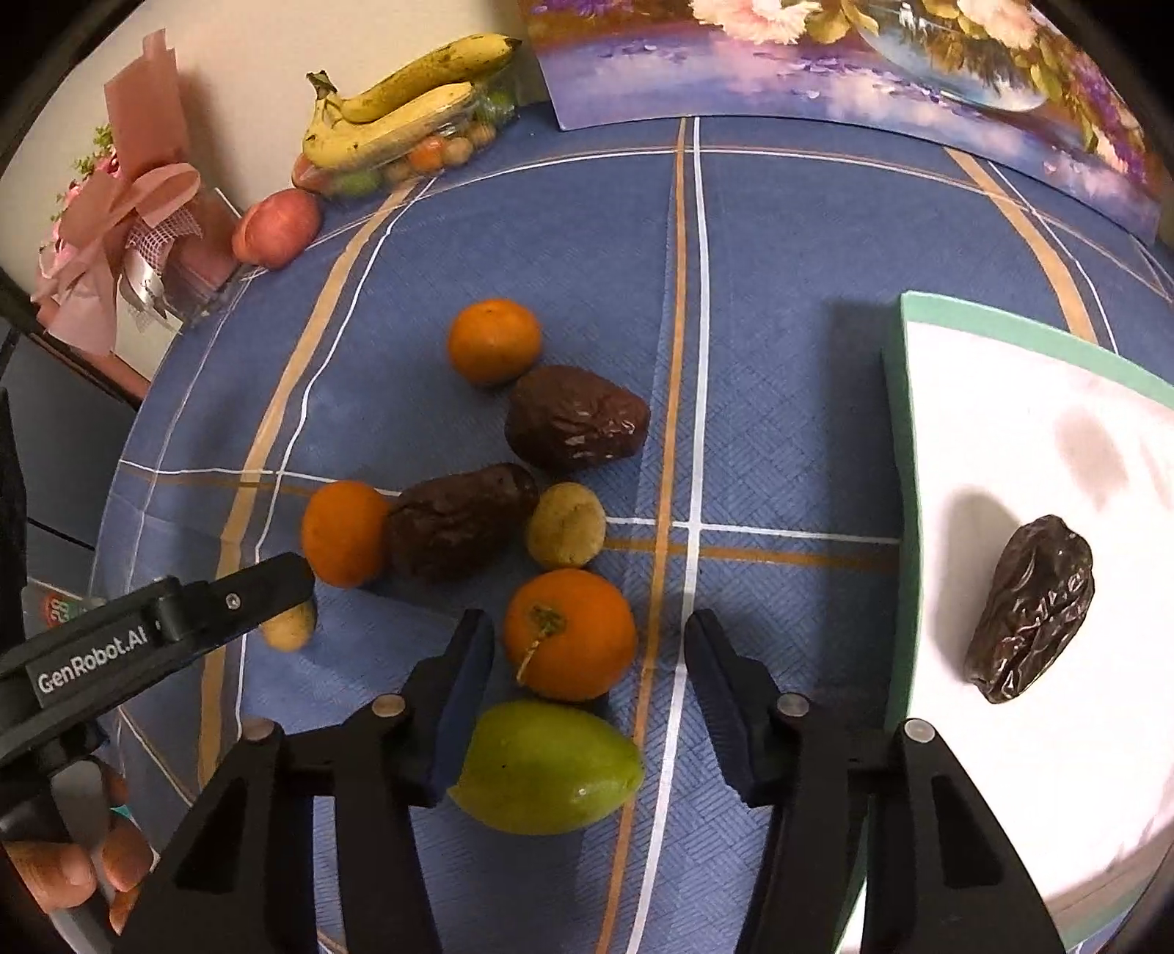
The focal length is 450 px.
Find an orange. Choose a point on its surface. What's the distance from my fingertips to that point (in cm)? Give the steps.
Where the fingertips would meet: pixel (588, 628), depth ≈ 12.9 cm
Orange: pixel (569, 634), depth ≈ 10.5 cm
Forward = object depth - fingertip depth = 10.5 - 12.9 = -2.4 cm
Right of the fingertips ≈ -0.5 cm
Down from the fingertips ≈ -0.5 cm
Straight-line distance = sqrt(forward^2 + right^2 + down^2) = sqrt((-2.4)^2 + (-0.5)^2 + (-0.5)^2) = 2.5 cm
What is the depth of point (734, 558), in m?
0.127
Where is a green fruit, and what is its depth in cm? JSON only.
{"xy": [544, 766], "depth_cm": 9.2}
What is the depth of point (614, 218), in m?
0.189
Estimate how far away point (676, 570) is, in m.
0.130
